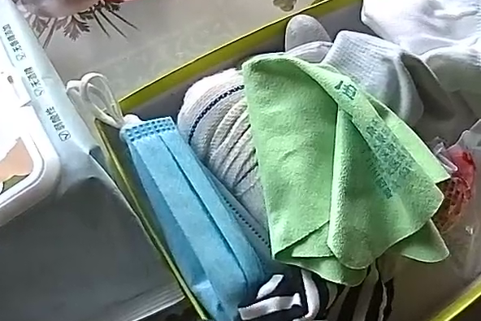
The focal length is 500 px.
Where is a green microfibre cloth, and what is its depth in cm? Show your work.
Position in the image: (348, 180)
Opposite edges: (335, 70), (369, 265)
Apparent span = √((369 - 335)² + (265 - 70)²) = 198 px
Real span ≈ 7.3 cm
Distance from the camera = focal length × real span / apparent span = 500 × 7.3 / 198 = 18.4 cm
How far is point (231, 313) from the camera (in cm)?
18.2
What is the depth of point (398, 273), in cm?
22.2
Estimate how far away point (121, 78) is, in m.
0.25
